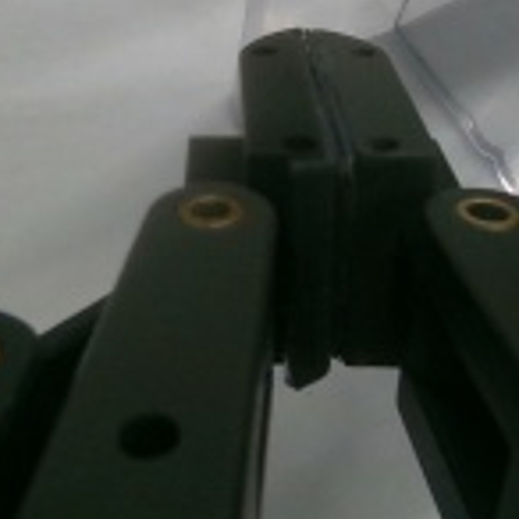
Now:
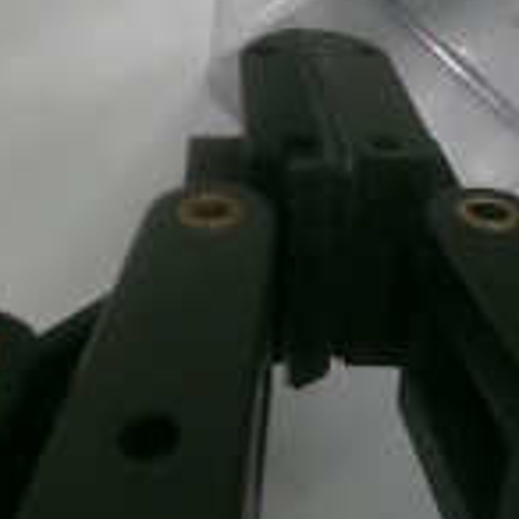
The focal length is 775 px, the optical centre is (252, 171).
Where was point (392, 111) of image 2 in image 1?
on the gripper
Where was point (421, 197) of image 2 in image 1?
on the gripper
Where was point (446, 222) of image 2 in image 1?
on the gripper
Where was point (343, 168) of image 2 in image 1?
on the gripper
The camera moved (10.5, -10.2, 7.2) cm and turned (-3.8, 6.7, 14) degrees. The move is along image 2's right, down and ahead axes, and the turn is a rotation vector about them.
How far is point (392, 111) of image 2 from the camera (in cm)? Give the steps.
In image 1: it moves with the camera, so can't triangulate
Depth ≈ 9.6 cm
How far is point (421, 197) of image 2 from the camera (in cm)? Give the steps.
In image 1: it moves with the camera, so can't triangulate
Depth ≈ 8.7 cm
